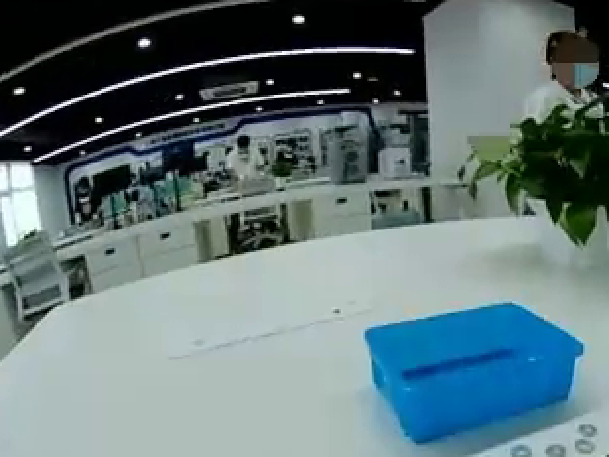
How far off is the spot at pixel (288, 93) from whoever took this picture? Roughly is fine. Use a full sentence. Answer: The estimated depth of the spot at pixel (288, 93) from the camera is 5.3 m.
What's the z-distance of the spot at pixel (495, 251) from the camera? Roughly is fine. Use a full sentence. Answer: Judging by eye, the spot at pixel (495, 251) is 0.8 m from the camera.
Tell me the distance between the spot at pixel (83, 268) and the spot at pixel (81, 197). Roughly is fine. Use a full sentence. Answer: From the spot at pixel (83, 268) to the spot at pixel (81, 197) it is 3.0 m.
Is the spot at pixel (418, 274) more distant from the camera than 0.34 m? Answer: yes
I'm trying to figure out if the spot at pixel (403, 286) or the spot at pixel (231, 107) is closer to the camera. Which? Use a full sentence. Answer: Weighing the spot at pixel (403, 286) against the spot at pixel (231, 107) for camera distance, the nearer is the spot at pixel (403, 286).
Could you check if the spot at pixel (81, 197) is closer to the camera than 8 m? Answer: yes
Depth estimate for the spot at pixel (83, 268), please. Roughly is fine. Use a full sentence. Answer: The z-distance from the camera to the spot at pixel (83, 268) is 2.6 m.
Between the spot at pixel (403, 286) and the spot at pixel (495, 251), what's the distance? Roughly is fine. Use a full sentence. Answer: The direct distance between the spot at pixel (403, 286) and the spot at pixel (495, 251) works out to 0.3 m.
